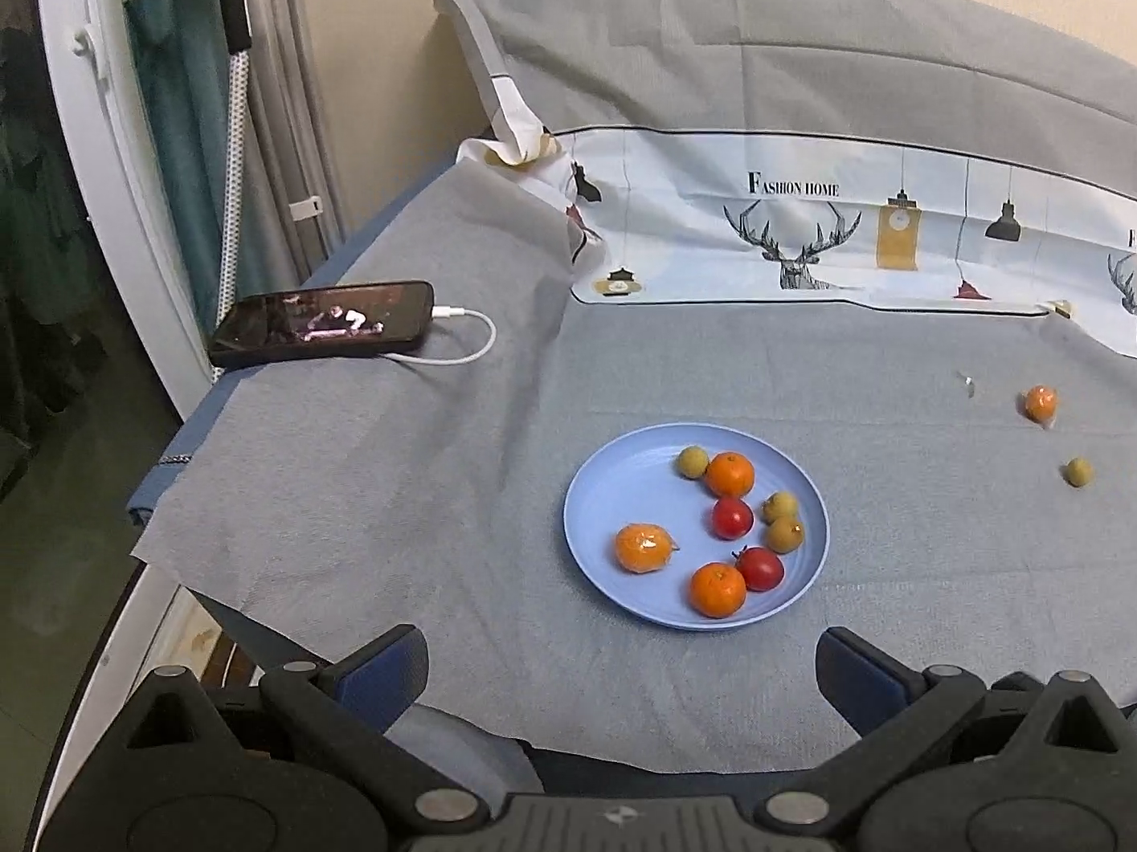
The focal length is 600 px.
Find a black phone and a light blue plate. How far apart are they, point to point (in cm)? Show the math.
Black phone: pixel (322, 322), depth ≈ 36.0 cm
Light blue plate: pixel (611, 505), depth ≈ 46.3 cm
Gap in the image plane ≈ 23.4 cm
Depth gap = 46.3 - 36.0 = 10.3 cm
Total distance = sqrt(gap in the image plane^2 + depth gap^2) = sqrt(23.4^2 + 10.3^2) = 25.6 cm
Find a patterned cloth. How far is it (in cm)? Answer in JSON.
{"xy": [885, 224], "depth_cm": 71.0}
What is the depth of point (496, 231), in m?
0.520
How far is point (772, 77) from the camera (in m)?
0.614
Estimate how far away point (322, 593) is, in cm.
26.8
